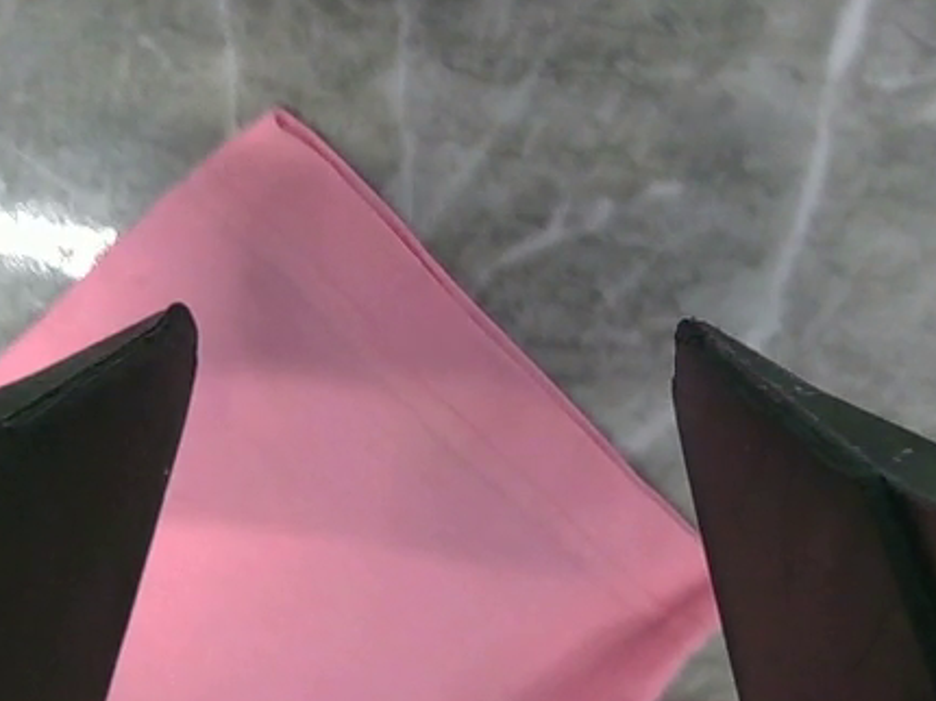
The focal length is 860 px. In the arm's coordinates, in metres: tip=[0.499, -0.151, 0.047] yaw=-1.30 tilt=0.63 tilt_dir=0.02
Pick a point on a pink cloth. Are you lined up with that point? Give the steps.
Pink cloth: at (408, 556)
Spot straight below the gripper: (412, 280)
Error right in the image ≈ -0.002 m
Error up in the image ≈ -0.069 m
Image right, in the arm's axes = (cos(yaw), sin(yaw)) = (cos(-1.30), sin(-1.30)) = (0.267, -0.964)
Image up, in the arm's axes = (-sin(yaw), cos(yaw)) = (0.964, 0.267)
Move = error right · image right + error up · image up = -0.002 · (0.267, -0.964) + (-0.069) · (0.964, 0.267) = (-0.067, -0.016) m
New position = tip + move = (0.499, -0.151) + (-0.067, -0.016) = (0.432, -0.167) m
Distance to move = √((-0.067)² + (-0.016)²) = 0.069 m
Lined up (within 0.02 m)? 0.069 ≥ 0.02, so no
